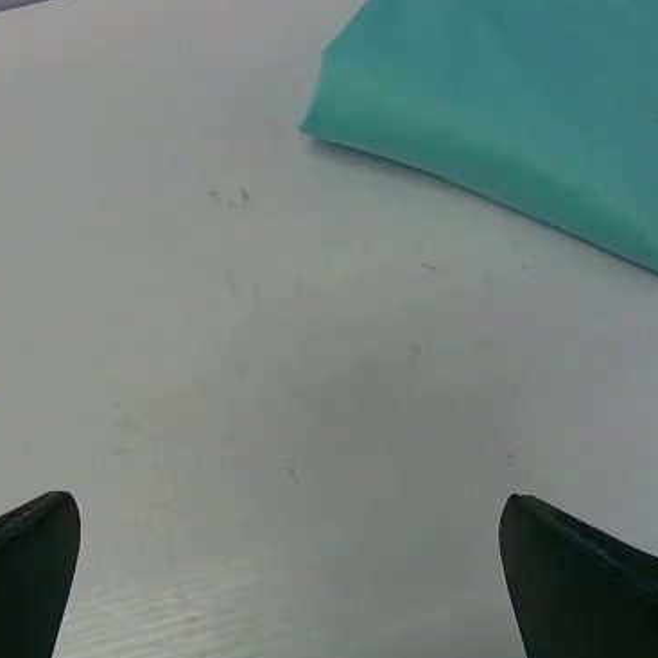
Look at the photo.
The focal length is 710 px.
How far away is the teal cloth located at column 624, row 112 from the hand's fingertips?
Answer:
Approximately 0.323 m
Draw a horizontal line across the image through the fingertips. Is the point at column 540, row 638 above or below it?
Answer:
Below
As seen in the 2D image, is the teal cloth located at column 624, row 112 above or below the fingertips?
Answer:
Above
